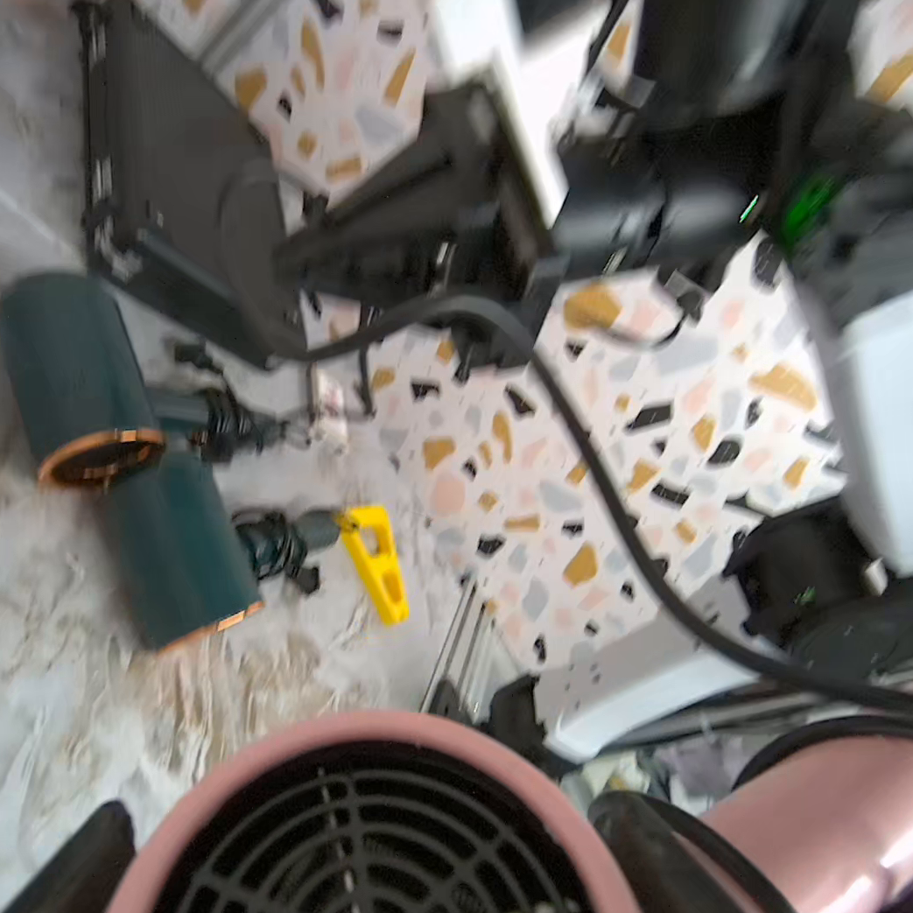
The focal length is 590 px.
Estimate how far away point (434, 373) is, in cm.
80.1
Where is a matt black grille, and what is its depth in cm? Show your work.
Position in the image: (372, 877)
Endpoints: (173, 871), (572, 871)
Size in pixels = 572 − 173 = 399 px
Actual size ≈ 4.9 cm
Distance = focal length × actual size ÷ size in pixels = 590 × 4.9 ÷ 399 = 7.2 cm
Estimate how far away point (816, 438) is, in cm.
69.9
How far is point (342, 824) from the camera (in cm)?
7.9
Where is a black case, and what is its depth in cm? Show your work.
Position in the image: (167, 136)
Endpoints: (147, 16), (202, 336)
Size in pixels = √((202 − 147)² + (336 − 16)²) = 325 px
Actual size ≈ 28.7 cm
Distance = focal length × actual size ÷ size in pixels = 590 × 28.7 ÷ 325 = 52.1 cm
